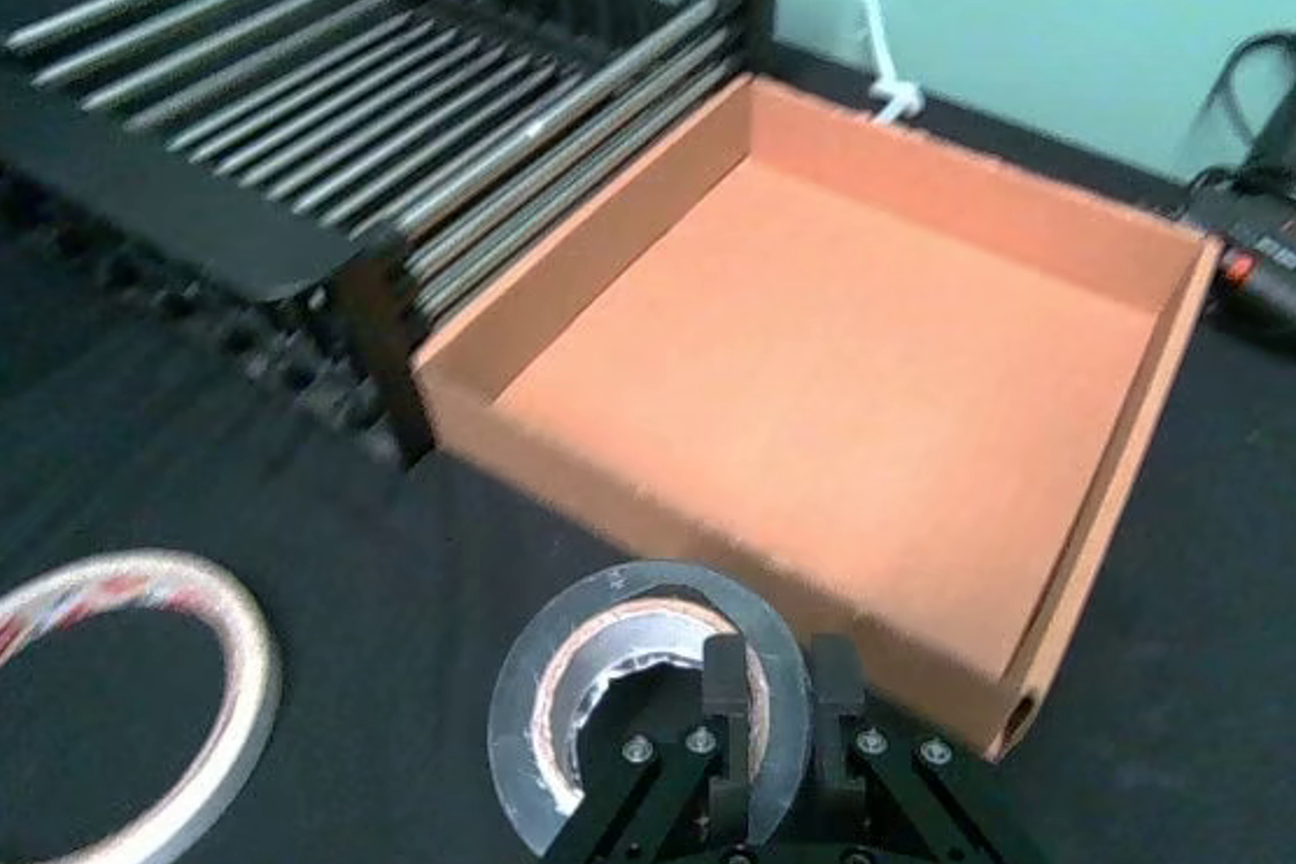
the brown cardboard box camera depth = 12.7 inches
